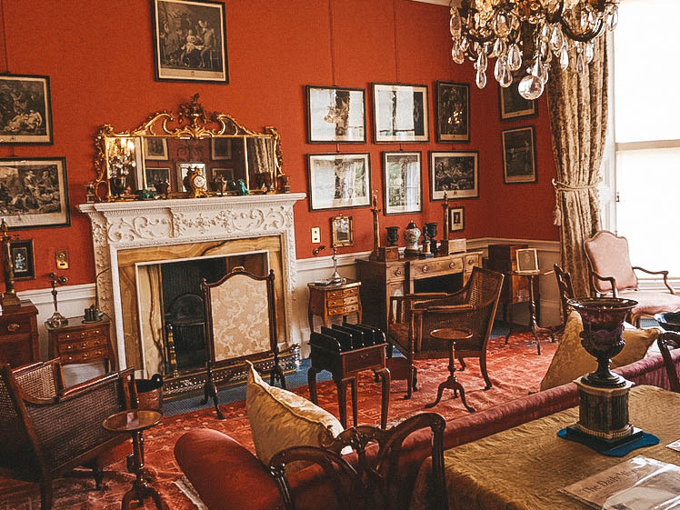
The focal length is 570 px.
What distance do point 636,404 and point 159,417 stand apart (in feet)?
7.52

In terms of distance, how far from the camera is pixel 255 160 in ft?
19.0

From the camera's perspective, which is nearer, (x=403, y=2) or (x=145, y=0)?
(x=145, y=0)

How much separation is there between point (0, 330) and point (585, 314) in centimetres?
409

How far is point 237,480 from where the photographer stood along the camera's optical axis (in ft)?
6.50

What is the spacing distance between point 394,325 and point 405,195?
2317 millimetres

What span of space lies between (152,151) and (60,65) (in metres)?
1.04

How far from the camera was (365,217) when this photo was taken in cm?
667

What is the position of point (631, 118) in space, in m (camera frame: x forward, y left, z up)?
(6.82, -3.45, 1.62)

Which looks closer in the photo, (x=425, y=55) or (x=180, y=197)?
(x=180, y=197)

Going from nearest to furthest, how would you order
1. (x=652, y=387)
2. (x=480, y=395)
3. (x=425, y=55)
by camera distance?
(x=652, y=387) → (x=480, y=395) → (x=425, y=55)

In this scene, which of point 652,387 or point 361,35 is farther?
point 361,35

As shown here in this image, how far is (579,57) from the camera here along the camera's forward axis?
6.35 meters

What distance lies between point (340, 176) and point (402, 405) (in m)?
2.76

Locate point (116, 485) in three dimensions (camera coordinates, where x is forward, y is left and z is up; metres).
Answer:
(3.59, 1.41, -1.46)

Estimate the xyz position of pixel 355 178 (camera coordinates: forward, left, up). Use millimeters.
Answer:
(6536, -169, 879)

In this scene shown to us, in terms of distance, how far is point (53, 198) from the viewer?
4840 millimetres

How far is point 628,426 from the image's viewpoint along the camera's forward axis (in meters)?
2.10

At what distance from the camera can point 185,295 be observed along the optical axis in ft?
18.5

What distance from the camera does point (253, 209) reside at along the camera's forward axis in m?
5.73

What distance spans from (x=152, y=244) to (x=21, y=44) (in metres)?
1.99

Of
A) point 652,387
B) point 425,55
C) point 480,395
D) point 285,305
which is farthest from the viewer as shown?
point 425,55

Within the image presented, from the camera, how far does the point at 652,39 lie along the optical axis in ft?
21.6
